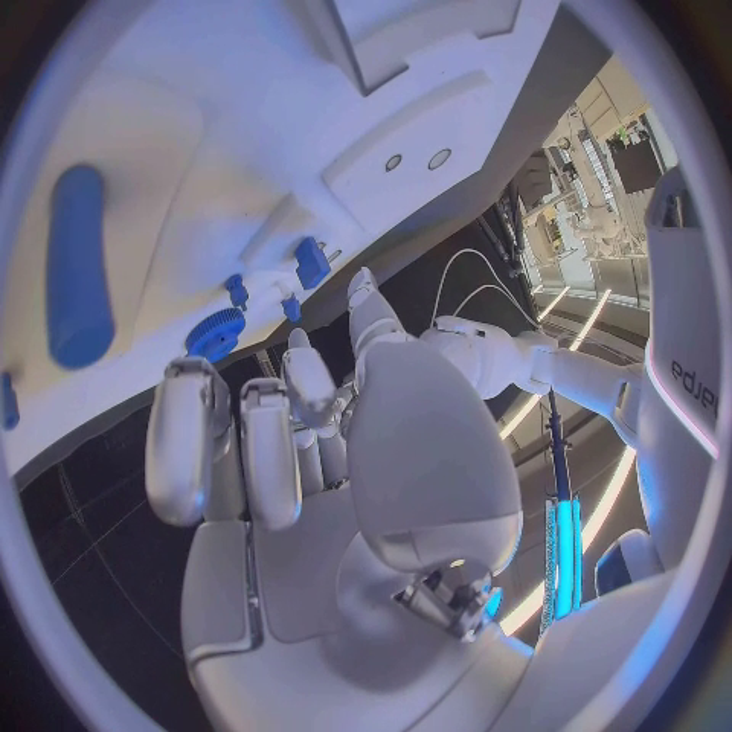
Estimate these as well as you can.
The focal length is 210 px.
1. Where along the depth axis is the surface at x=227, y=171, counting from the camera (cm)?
5.8
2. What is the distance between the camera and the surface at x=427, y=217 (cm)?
26.8
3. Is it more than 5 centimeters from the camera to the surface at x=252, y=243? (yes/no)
yes
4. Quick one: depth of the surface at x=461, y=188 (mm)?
221
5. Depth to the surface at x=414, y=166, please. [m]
0.122
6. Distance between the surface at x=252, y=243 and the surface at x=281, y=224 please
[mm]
21
